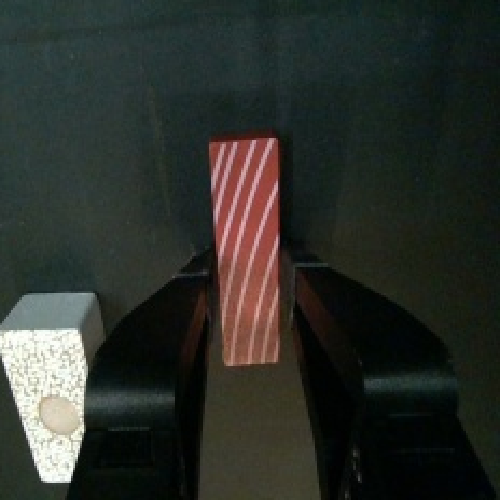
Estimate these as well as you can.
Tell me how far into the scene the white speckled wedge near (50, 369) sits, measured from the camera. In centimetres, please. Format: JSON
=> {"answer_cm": 13.6}
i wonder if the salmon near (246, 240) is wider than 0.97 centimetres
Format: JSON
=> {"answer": true}
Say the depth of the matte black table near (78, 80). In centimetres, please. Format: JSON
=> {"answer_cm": 12.2}
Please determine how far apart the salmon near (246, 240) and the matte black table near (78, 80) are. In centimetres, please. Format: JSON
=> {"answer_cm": 7.5}
